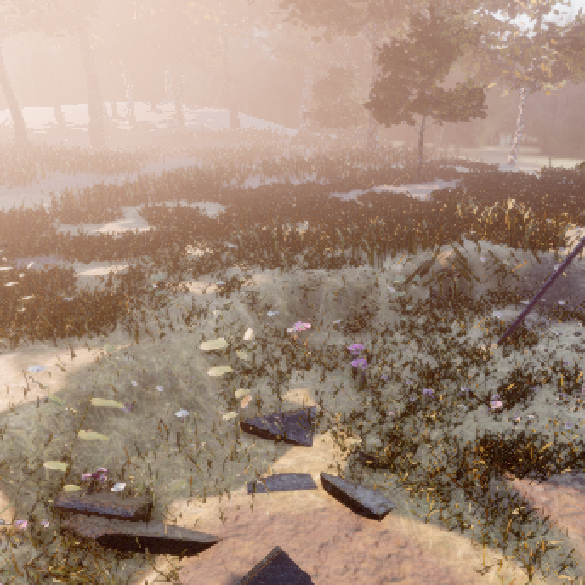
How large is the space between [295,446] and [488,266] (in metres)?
10.1

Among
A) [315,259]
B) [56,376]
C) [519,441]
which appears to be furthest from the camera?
[315,259]

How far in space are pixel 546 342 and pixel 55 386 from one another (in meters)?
10.5

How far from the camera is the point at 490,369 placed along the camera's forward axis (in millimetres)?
11314

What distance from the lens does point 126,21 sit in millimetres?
73411

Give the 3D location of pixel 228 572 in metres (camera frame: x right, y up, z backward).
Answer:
(-0.78, -3.48, -6.54)

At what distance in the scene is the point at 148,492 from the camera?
313 inches

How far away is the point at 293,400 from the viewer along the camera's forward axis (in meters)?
10.7

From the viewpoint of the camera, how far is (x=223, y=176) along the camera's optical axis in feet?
122

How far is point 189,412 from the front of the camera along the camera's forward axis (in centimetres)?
1023

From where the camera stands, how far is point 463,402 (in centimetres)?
1007

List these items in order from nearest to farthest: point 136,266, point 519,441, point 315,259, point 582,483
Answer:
point 582,483, point 519,441, point 136,266, point 315,259

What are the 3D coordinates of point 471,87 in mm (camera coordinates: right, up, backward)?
(11030, 12261, -33553)

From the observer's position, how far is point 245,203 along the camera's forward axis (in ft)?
85.7

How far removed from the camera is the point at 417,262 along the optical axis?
16.4 meters

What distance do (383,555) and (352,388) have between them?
15.1 ft

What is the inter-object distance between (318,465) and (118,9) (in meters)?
77.2

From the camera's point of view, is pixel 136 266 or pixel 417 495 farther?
pixel 136 266

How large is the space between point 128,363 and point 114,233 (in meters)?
12.8

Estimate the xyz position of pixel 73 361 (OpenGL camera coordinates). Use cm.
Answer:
(-396, -134, -1056)

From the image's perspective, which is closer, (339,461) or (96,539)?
(96,539)

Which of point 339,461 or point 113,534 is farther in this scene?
point 339,461

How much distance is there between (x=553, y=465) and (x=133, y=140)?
230 ft
